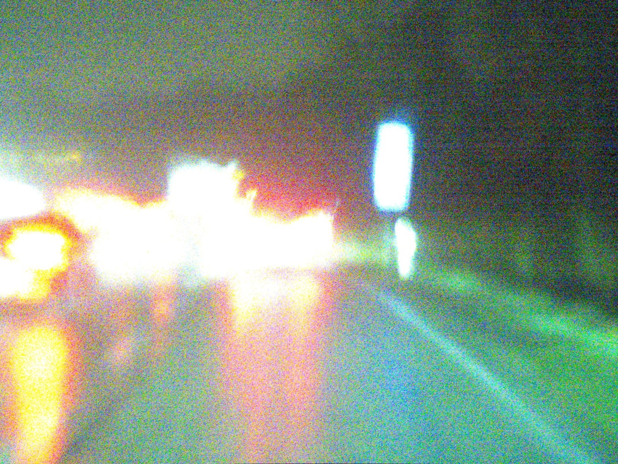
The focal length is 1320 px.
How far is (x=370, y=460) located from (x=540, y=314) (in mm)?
10410

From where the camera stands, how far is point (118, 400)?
990cm

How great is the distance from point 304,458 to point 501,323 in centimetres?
922

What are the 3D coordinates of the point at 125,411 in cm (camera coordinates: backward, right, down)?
(-931, -129, 125)

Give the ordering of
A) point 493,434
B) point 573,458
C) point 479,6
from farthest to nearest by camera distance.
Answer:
point 479,6
point 493,434
point 573,458

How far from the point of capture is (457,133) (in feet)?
108

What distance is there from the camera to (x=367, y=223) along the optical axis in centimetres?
3302

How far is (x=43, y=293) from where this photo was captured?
16.7 meters

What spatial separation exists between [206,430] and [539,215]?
24.8 metres

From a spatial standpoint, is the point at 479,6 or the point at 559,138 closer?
the point at 479,6

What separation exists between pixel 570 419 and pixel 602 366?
2.82 m

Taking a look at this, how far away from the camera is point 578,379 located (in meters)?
10.9

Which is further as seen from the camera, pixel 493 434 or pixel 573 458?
pixel 493 434

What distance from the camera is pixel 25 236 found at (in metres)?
16.6

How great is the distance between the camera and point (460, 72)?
32.7 meters

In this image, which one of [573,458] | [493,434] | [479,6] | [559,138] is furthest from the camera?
[559,138]

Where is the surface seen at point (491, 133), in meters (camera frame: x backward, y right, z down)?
(-32.70, 4.53, -2.42)

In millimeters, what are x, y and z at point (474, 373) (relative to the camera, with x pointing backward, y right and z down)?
(-11876, 1490, 1259)

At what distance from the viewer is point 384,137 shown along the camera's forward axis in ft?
108

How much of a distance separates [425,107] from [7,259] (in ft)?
58.9

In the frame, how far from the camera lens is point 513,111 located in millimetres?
32778

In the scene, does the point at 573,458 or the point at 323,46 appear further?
the point at 323,46

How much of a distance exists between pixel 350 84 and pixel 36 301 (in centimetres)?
1748
